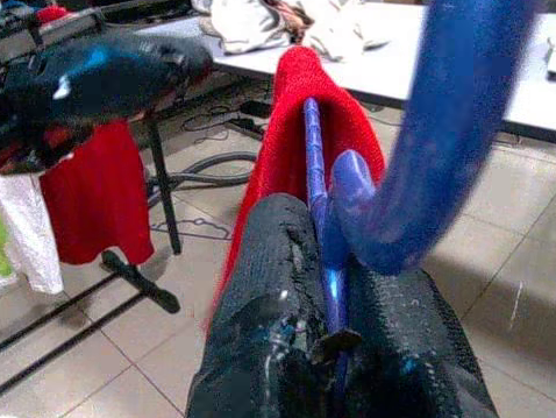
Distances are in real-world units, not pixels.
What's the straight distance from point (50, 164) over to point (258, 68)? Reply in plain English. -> The estimated distance from point (258, 68) to point (50, 164) is 74 centimeters.
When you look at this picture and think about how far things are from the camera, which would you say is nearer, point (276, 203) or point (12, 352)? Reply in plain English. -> Between point (276, 203) and point (12, 352), the lens is nearest to point (276, 203).
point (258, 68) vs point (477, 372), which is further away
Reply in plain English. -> Of point (258, 68) and point (477, 372), the one sitting further away is point (258, 68).
